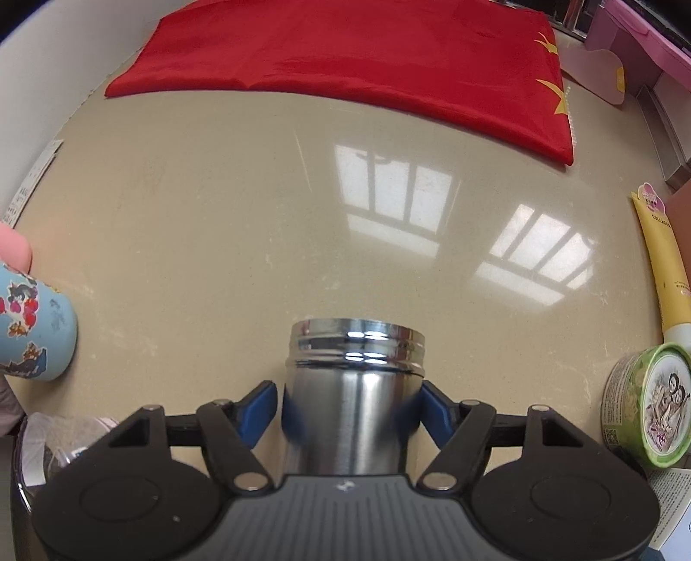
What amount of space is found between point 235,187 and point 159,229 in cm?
7.2

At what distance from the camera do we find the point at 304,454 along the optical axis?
0.345ft

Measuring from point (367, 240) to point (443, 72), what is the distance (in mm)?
200

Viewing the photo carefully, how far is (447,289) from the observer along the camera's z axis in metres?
0.186

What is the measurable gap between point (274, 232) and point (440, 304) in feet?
0.384

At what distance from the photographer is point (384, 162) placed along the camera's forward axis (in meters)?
0.217

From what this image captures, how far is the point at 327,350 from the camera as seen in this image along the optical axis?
11.0cm

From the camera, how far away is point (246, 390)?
17.8cm

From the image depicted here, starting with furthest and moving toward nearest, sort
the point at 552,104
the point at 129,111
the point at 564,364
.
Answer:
1. the point at 129,111
2. the point at 552,104
3. the point at 564,364

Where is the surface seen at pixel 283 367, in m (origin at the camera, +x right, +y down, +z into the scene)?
(-0.037, 0.033, 0.181)

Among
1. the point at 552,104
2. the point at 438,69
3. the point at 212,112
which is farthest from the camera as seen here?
the point at 212,112

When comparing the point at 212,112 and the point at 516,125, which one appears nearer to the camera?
the point at 516,125

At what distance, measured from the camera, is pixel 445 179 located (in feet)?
0.685

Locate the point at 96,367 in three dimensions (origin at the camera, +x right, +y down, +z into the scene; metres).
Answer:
(-0.196, 0.044, 0.190)

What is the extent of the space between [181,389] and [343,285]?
12.3 cm

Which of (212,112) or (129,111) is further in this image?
(129,111)

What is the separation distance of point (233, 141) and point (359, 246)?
0.156 m

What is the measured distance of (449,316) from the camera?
0.182 m

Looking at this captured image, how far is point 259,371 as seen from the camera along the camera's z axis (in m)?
0.181

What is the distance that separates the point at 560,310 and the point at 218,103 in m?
0.355

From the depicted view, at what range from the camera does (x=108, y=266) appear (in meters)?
0.215

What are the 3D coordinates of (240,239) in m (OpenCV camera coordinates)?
(-0.074, -0.049, 0.208)

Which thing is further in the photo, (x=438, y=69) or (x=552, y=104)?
(x=438, y=69)
